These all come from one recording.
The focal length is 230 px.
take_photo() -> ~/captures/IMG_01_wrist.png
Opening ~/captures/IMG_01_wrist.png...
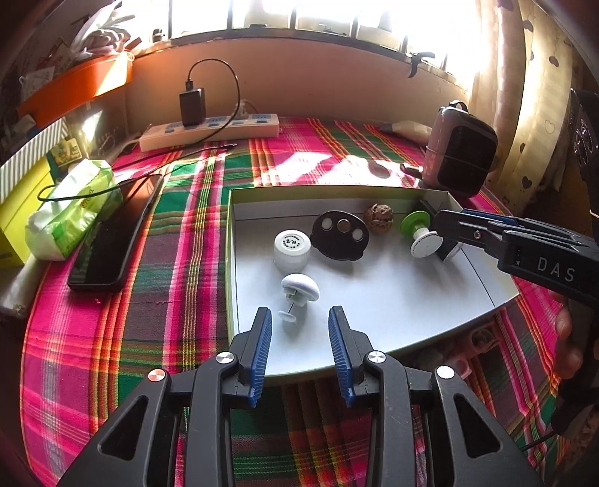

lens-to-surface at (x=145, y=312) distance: 13.8 cm
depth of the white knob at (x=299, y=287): 13.7 cm
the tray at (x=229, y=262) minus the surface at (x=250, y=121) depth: -19.7 cm
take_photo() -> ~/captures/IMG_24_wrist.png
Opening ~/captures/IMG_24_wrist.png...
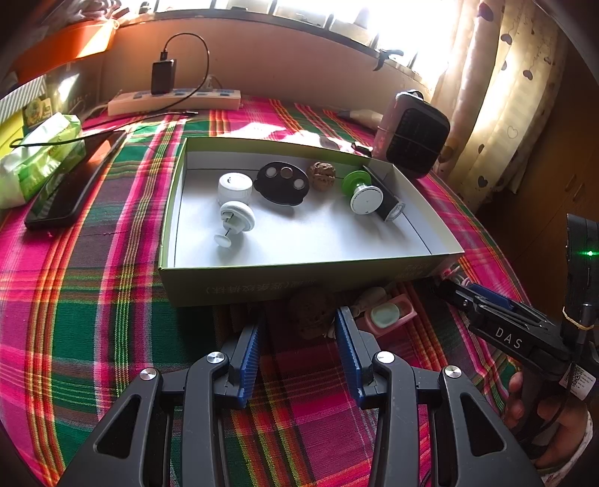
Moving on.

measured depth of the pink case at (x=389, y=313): 12.8 cm
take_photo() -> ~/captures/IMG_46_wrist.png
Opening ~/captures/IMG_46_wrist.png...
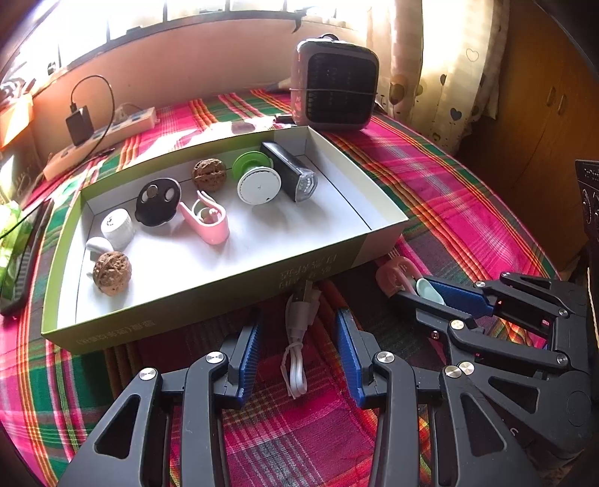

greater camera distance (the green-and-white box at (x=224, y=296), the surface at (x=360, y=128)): the surface at (x=360, y=128)
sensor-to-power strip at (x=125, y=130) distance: 25.9 cm
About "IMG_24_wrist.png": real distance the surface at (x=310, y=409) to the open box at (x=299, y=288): 6.8 cm
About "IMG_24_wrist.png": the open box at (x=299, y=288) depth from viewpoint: 13.0 cm
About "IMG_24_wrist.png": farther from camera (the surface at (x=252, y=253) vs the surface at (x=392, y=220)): the surface at (x=392, y=220)
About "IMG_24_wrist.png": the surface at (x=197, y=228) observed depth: 15.1 cm
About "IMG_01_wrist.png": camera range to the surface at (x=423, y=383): 6.5 cm
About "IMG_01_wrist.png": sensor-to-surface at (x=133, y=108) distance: 34.9 cm
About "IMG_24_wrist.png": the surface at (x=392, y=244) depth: 20.5 cm
